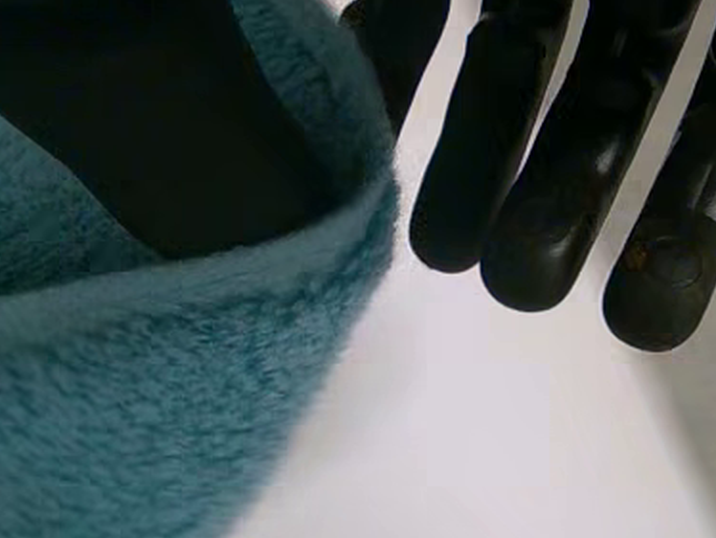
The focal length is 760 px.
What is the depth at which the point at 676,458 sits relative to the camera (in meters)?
0.60

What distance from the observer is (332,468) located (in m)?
0.36

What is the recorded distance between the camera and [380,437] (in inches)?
15.31

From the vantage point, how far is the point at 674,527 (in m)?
0.56

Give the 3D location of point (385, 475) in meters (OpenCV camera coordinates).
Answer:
(0.014, 0.106, 0.380)

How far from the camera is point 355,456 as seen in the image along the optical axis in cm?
37.2

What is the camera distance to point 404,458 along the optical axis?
39.4cm

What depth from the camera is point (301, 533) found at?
1.097 feet

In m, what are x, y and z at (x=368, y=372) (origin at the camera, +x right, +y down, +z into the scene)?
(0.006, 0.055, 0.401)

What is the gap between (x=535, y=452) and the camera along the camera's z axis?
47.0 cm

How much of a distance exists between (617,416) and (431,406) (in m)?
0.21
